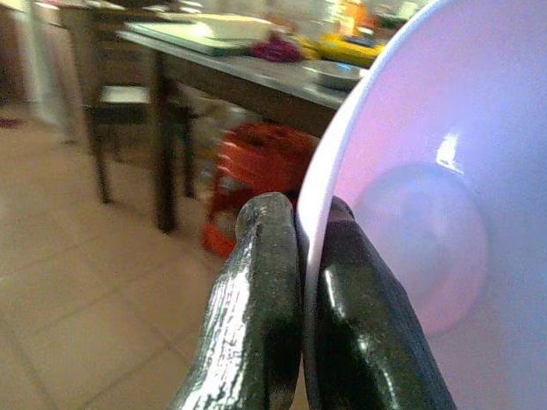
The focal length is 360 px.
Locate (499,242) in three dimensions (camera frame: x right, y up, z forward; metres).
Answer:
(0.093, -0.016, 0.146)

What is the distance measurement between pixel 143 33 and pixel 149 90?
0.538 ft

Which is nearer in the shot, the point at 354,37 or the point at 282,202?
the point at 282,202

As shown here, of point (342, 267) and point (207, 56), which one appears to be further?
point (207, 56)

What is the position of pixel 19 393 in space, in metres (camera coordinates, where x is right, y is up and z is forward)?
(-0.612, -0.455, 0.867)

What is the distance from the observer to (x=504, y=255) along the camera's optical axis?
146mm

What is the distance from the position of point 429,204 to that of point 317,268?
0.299 feet

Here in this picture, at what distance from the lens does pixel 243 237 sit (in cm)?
7.3

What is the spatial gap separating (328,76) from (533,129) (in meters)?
0.630

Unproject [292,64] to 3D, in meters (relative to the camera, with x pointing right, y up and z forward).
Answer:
(0.050, 0.365, 0.911)

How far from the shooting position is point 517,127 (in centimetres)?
13.3

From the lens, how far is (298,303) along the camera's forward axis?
61mm

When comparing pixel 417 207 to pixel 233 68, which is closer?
pixel 417 207

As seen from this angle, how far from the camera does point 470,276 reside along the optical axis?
14.6 centimetres

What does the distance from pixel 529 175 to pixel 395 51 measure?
0.107 meters

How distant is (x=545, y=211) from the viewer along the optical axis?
14.0 cm

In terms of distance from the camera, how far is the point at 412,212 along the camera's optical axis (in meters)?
0.138

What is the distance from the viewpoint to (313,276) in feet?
0.216

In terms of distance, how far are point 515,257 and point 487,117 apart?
0.059 m

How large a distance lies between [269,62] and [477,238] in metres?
0.845

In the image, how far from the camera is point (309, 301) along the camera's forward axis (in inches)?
2.55

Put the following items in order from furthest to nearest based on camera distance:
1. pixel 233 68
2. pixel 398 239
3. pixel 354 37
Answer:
pixel 354 37
pixel 233 68
pixel 398 239

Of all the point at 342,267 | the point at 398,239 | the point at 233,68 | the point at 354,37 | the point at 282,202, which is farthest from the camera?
the point at 354,37
